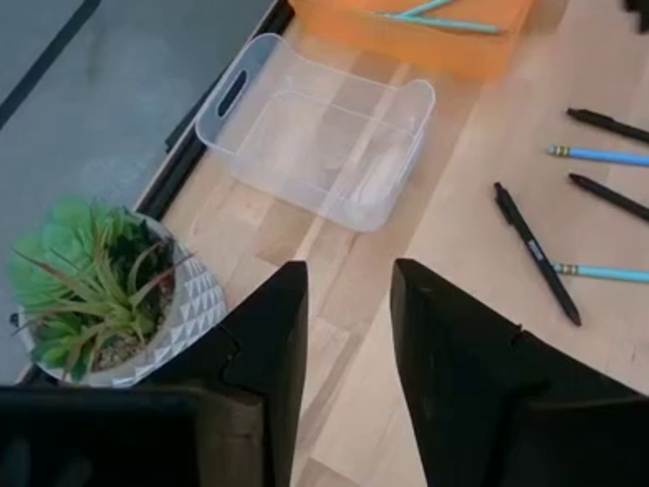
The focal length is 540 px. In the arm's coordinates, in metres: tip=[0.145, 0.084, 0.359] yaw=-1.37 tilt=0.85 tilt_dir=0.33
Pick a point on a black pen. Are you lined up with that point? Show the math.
Black pen: at (502, 197)
Where the gripper would land if it went straight down: (381, 434)
Error right in the picture: about 0.127 m
Error up in the picture: about 0.202 m
Picture right, in the arm's axes = (cos(yaw), sin(yaw)) = (cos(-1.37), sin(-1.37)) = (0.199, -0.980)
Picture up, in the arm's axes = (-sin(yaw), cos(yaw)) = (0.980, 0.199)
Move = error right * picture right + error up * picture up = 0.127 * (0.199, -0.980) + 0.202 * (0.980, 0.199) = (0.223, -0.084) m
Target = tip + move = (0.145, 0.084) + (0.223, -0.084) = (0.368, 0.000) m
Length of the move = sqrt(0.223^2 + (-0.084)^2) = 0.238 m
Lined up (within 0.02 m)? 0.238 >= 0.02, so no
